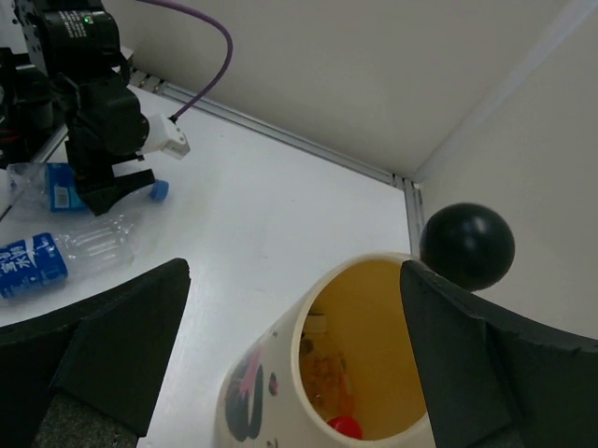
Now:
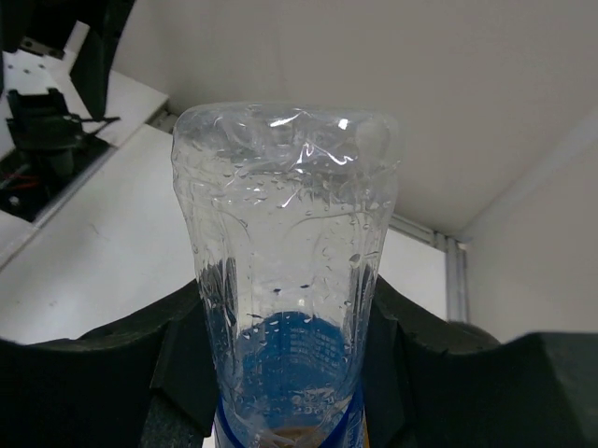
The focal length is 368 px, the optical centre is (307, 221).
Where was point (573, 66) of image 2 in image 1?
[505, 17]
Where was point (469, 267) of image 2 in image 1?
[424, 202]
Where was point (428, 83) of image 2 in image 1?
[385, 33]
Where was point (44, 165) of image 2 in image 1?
[23, 118]
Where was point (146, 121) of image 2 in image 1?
hidden
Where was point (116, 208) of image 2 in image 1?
hidden
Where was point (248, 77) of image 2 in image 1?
[215, 31]
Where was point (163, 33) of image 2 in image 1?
out of view
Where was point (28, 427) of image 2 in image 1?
on the gripper
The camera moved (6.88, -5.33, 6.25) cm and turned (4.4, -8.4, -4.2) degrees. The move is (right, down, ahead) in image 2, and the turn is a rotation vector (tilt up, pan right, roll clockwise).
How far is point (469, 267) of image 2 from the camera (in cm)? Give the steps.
In image 1: (424, 202)
Lens distortion: small
Without the rotation = (424, 202) rotated by (-4.4, 8.4, 4.2) degrees = (487, 241)
Shift in y = 241 - 267 = -26 px
Pixels from centre = 241 - 221 = 20 px
Depth = (focal length * move down - pixels from centre * move ahead) / shift = (368 * (-5.33) - 20 * 6.25) / (-26) = (-1961.44 - 125) / (-26) = -2086.44 / (-26) = 80.2 cm
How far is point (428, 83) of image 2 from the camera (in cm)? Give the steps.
In image 1: (385, 33)
Lens distortion: small
Without the rotation = (385, 33) rotated by (-4.4, 8.4, 4.2) degrees = (453, 68)
Shift in x = 453 - 428 = 25 px
Pixels from centre = 453 - 307 = 146 px
Depth = (focal length * move right - pixels from centre * move ahead) / shift = (368 * 6.88 - 146 * 6.25) / 25 = (2531.84 - 912.5) / 25 = 1619.34 / 25 = 64.8 cm
